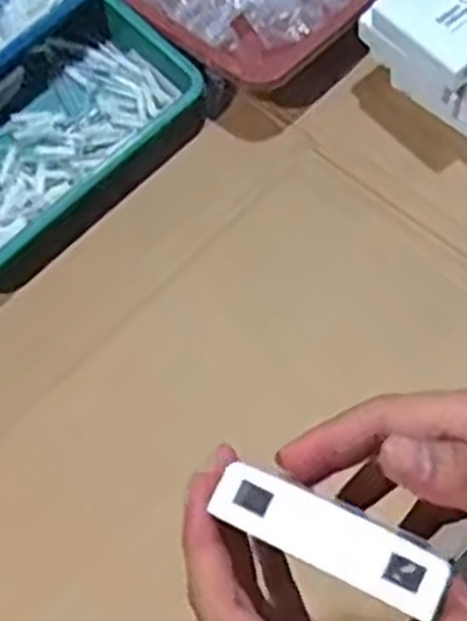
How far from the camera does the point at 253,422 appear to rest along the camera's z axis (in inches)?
24.23

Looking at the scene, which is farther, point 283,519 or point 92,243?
point 92,243

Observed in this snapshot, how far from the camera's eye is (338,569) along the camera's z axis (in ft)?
0.984

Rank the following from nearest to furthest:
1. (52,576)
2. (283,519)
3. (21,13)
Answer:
(283,519) < (52,576) < (21,13)

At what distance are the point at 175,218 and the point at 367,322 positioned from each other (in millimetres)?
156

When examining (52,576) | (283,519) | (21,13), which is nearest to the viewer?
(283,519)

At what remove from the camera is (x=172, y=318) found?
0.628 metres

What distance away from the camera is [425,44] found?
0.599 meters

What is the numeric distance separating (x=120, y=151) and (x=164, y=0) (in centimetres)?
12.7

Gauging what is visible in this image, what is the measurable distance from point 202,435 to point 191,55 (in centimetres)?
28.5

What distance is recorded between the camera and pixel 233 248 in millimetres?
632

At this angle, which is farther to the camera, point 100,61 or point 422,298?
point 100,61

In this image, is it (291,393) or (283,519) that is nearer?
(283,519)

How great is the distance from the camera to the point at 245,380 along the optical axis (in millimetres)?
619

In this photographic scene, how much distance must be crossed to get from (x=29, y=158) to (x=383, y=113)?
269 mm

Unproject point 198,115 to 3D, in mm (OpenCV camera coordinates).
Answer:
(-26, -149, 682)

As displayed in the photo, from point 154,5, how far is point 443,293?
306 mm

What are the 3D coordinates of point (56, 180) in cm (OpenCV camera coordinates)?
(-12.8, -9.5, 65.7)

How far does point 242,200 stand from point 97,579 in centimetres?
28.0

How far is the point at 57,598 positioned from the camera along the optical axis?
1.914 feet

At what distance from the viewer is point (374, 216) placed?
0.640 m

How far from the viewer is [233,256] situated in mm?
631

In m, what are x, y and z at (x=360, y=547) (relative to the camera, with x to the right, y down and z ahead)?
(0.043, 0.081, 0.301)
